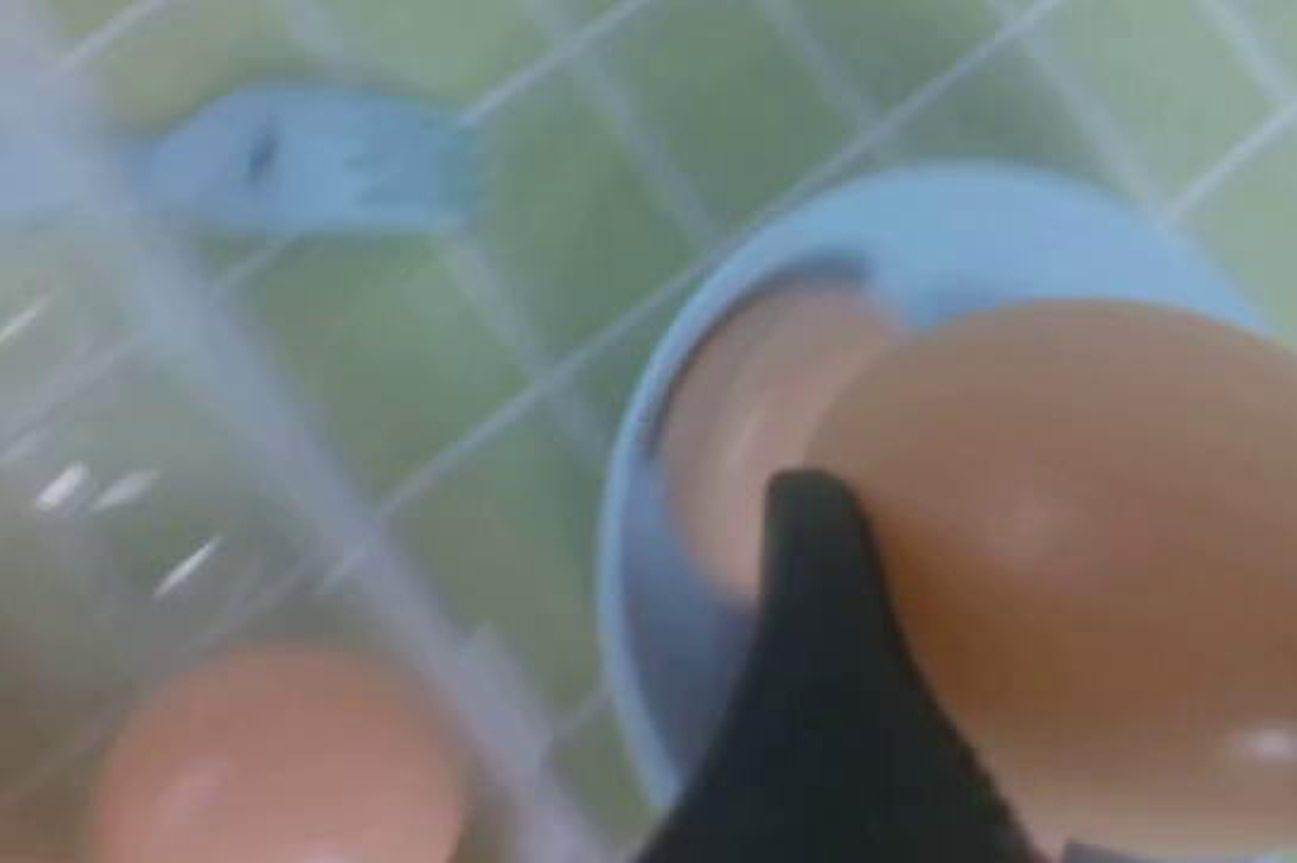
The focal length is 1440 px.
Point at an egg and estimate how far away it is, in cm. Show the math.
Position in the image: (284, 753)
Opposite edges: (109, 753), (454, 753)
Apparent size = 454 − 109 = 345 px
True size ≈ 5.3 cm
Distance = focal length × true size ÷ apparent size = 1440 × 5.3 ÷ 345 = 22.1 cm
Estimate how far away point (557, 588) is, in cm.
26.3
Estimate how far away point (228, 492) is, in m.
0.257
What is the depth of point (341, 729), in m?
0.217
